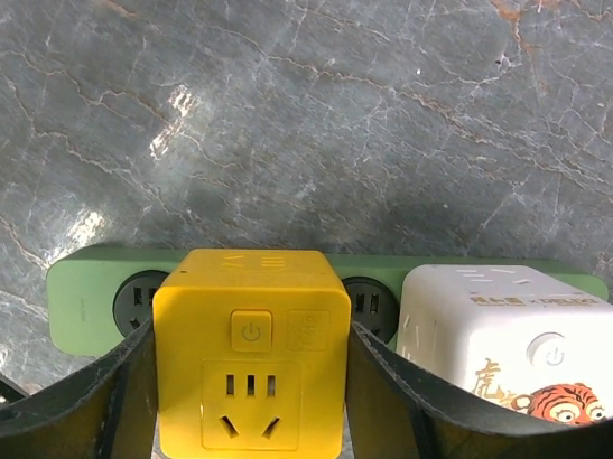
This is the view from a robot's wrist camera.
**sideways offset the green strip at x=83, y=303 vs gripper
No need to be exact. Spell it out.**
left: eight centimetres

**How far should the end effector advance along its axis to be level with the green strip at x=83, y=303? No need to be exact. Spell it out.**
three centimetres

